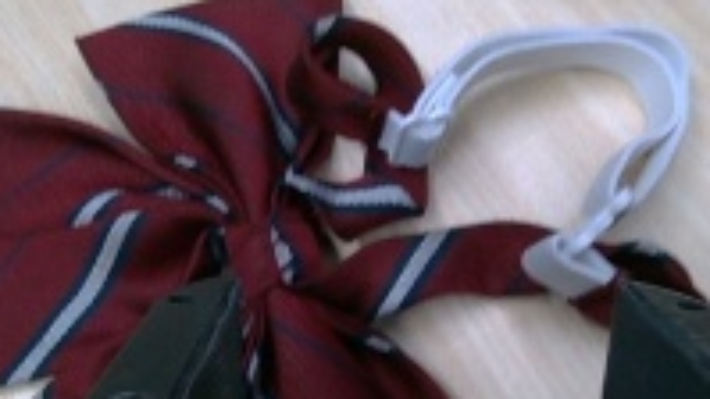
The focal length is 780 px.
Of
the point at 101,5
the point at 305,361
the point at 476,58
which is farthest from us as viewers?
the point at 101,5

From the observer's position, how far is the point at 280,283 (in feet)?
0.463

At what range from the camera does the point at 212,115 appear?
158mm

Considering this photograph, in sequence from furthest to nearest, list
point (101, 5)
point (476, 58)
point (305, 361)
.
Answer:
point (101, 5) → point (476, 58) → point (305, 361)

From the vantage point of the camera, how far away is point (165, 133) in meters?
0.164

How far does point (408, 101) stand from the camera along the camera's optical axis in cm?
15.8

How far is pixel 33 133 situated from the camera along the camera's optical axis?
0.538 ft

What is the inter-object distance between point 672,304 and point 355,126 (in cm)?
7.8

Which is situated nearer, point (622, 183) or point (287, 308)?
point (287, 308)

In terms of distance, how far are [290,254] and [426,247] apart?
26 mm

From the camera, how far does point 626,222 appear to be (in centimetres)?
16.1

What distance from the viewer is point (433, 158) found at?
0.551 ft

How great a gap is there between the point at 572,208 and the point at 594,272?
0.027 m

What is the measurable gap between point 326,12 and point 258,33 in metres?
0.016

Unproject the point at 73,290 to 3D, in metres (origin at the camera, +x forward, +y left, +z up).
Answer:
(0.154, 0.057, -0.018)

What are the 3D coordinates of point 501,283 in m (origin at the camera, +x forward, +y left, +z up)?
(0.152, -0.029, -0.017)

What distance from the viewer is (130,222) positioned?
15.3 cm

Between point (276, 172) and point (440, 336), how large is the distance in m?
0.046

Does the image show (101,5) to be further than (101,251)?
Yes

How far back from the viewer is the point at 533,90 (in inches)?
6.82

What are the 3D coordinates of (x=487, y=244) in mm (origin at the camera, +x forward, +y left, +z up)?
(151, -26, -9)

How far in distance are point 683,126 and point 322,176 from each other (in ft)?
0.242

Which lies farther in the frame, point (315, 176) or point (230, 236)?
point (315, 176)
